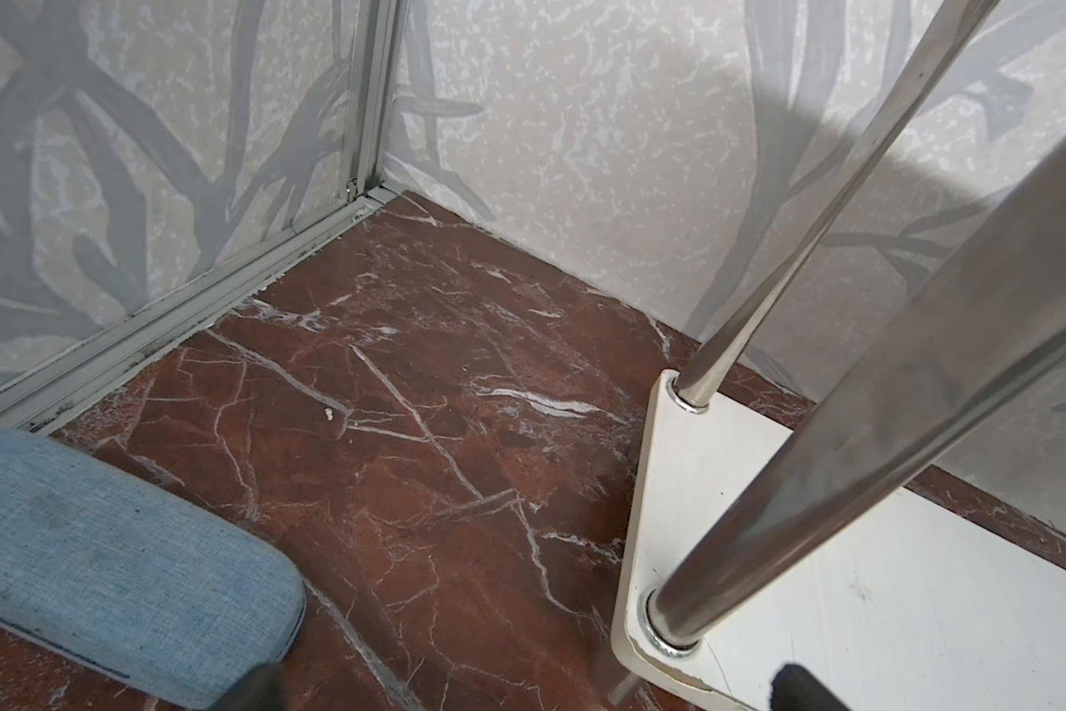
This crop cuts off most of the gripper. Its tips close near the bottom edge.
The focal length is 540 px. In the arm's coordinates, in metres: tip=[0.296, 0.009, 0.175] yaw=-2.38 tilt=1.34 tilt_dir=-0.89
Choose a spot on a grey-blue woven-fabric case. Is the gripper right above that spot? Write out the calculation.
Grey-blue woven-fabric case: at (26, 531)
Going straight down, the gripper lands: below the picture
Offset right in the picture ≈ -0.152 m
Offset up in the picture ≈ 0.084 m
Picture right, in the arm's axes = (cos(yaw), sin(yaw)) = (cos(-2.38), sin(-2.38)) = (-0.724, -0.690)
Picture up, in the arm's axes = (-sin(yaw), cos(yaw)) = (0.690, -0.724)
Move = offset right × picture right + offset up × picture up = -0.152 × (-0.724, -0.690) + 0.084 × (0.690, -0.724) = (0.168, 0.044) m
Goal = tip + move = (0.296, 0.009) + (0.168, 0.044) = (0.464, 0.053) m
Length of the move = √(0.168² + 0.044²) = 0.174 m
Lined up (within 0.02 m)? 0.174 ≥ 0.02, so no
